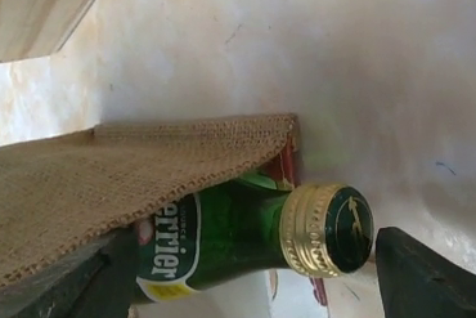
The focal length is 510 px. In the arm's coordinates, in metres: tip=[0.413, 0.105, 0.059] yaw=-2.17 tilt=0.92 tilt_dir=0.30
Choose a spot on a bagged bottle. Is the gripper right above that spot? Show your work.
Bagged bottle: at (233, 238)
Where the gripper would land: (274, 226)
Offset right in the image ~ -0.015 m
Offset up in the image ~ -0.009 m
Image right, in the arm's axes = (cos(yaw), sin(yaw)) = (cos(-2.17), sin(-2.17)) = (-0.564, -0.826)
Image up, in the arm's axes = (-sin(yaw), cos(yaw)) = (0.826, -0.564)
Move = offset right * image right + offset up * image up = -0.015 * (-0.564, -0.826) + (-0.009) * (0.826, -0.564) = (0.001, 0.017) m
Goal = tip + move = (0.413, 0.105) + (0.001, 0.017) = (0.414, 0.122) m
Length of the move = sqrt(0.001**2 + 0.017**2) = 0.017 m
Lined up (within 0.02 m)? 0.017 < 0.02, so yes
